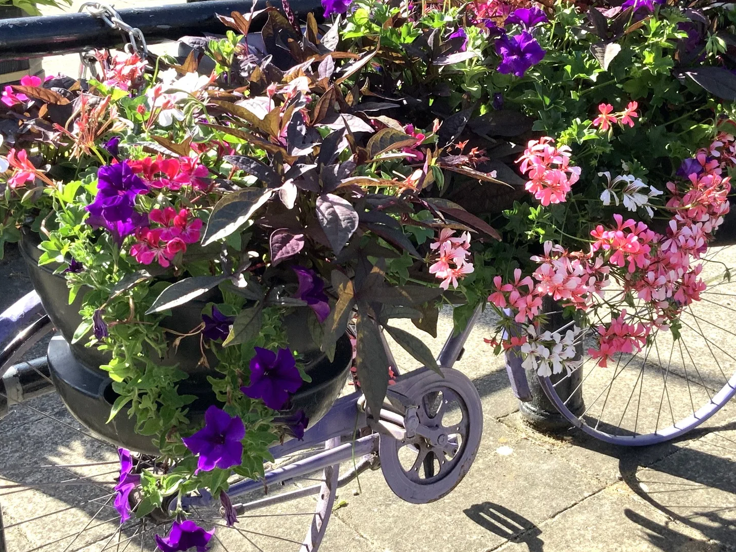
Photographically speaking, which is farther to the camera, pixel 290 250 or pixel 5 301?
pixel 5 301

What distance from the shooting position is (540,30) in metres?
2.14

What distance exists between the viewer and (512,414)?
3605mm

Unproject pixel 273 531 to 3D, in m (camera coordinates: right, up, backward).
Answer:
(-0.28, -0.75, -2.97)

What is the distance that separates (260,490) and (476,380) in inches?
55.6

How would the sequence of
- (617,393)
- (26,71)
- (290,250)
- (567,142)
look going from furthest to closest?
(26,71), (617,393), (567,142), (290,250)

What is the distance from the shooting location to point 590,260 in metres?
1.99

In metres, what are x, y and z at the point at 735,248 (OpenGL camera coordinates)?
(1.79, 0.14, -4.86)

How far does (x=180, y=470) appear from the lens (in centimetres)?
167

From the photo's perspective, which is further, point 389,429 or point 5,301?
point 5,301

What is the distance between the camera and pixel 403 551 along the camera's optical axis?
287 centimetres

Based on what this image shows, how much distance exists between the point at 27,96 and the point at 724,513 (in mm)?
2378

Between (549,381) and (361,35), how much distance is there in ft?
5.35

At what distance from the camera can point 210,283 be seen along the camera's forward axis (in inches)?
58.0

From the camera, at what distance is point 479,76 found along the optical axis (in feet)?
6.56

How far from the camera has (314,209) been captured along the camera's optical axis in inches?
61.7

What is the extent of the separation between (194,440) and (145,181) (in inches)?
16.4

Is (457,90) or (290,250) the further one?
(457,90)

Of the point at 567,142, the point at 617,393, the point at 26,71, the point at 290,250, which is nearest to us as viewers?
the point at 290,250

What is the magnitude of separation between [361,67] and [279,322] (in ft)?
1.61

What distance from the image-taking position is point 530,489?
317 centimetres

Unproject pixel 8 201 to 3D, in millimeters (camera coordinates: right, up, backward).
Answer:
(-592, 123, -1651)

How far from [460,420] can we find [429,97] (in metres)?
1.15
